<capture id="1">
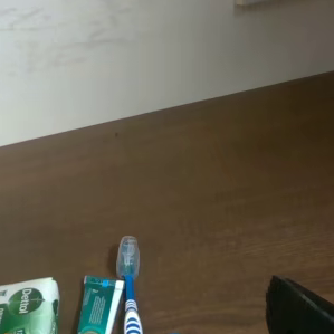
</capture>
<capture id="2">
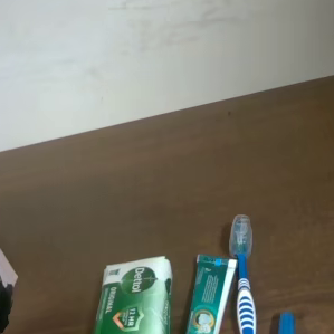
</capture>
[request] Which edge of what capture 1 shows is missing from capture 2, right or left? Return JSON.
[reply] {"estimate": "right"}
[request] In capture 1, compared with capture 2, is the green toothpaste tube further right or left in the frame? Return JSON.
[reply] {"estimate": "left"}
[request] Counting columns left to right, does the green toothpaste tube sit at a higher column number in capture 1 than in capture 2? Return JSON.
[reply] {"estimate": "no"}
